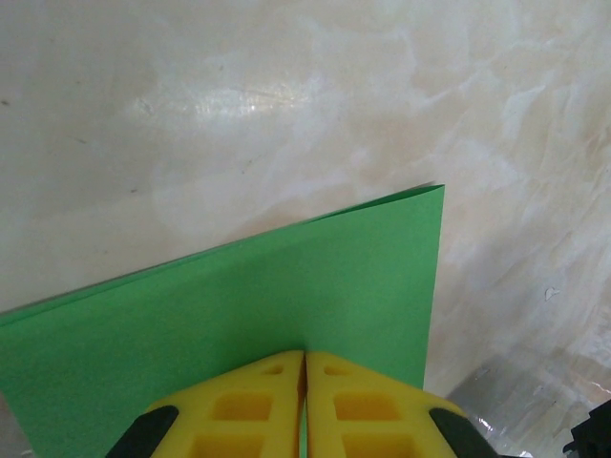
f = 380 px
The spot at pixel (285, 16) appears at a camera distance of 64 mm.
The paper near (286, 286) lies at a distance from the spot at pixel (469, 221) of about 66 mm.
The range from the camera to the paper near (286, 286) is 82 mm.
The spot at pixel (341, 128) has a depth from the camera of 77 mm.
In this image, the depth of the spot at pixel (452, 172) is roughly 103 mm.
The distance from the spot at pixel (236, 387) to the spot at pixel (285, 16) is 68 mm.
